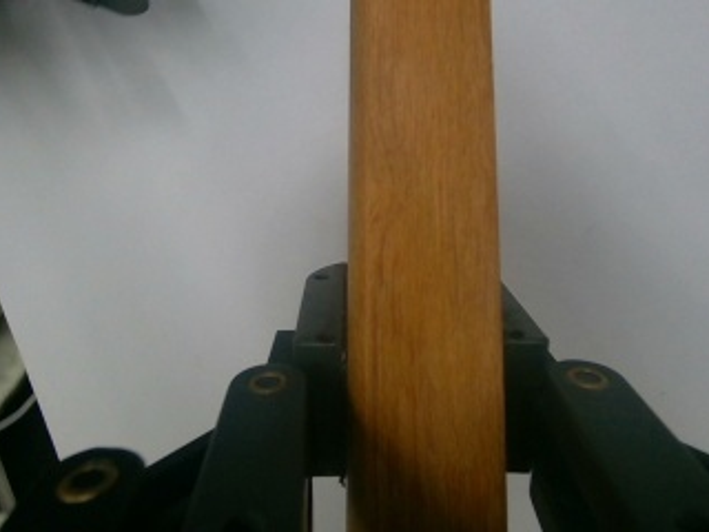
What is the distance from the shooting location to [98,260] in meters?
0.25

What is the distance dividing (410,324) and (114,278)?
22.0 centimetres

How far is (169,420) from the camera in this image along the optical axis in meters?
0.23

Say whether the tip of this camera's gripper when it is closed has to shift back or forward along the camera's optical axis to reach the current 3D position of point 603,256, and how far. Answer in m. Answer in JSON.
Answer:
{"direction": "forward", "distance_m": 0.098}

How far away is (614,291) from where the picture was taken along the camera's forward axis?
0.21 meters

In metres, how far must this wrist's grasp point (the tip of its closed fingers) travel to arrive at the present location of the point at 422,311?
0.04

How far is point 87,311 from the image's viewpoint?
0.810 feet

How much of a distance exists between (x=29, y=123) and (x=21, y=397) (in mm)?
166

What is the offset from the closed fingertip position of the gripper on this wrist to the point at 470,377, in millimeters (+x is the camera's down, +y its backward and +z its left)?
(10, 42, -8)

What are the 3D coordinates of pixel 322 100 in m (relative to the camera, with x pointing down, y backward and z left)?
(-0.084, -0.244, 0.016)

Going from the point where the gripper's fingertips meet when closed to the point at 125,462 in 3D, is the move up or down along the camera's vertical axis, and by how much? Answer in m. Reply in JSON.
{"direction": "down", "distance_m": 0.018}

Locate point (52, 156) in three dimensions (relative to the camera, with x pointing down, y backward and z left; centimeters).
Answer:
(-6.0, -26.4, 16.6)

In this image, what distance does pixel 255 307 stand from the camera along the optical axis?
0.766 ft

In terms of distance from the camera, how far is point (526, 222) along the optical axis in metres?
0.22

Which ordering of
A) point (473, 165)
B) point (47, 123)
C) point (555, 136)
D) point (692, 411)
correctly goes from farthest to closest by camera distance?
1. point (47, 123)
2. point (555, 136)
3. point (692, 411)
4. point (473, 165)

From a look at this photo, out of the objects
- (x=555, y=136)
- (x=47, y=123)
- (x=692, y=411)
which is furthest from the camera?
(x=47, y=123)

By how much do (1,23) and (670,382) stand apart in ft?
1.31

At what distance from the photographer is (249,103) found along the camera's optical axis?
250mm

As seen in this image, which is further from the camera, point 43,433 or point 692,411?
point 43,433

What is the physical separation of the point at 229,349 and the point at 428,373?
17.9 centimetres

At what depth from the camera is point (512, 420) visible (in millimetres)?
77

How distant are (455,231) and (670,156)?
193 mm

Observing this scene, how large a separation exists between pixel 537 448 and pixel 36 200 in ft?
0.93

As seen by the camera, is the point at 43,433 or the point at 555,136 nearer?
the point at 555,136

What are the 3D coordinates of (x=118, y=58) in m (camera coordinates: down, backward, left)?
(-0.115, -0.267, 0.131)

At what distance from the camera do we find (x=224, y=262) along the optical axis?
0.785 ft

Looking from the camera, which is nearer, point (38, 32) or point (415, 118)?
point (415, 118)
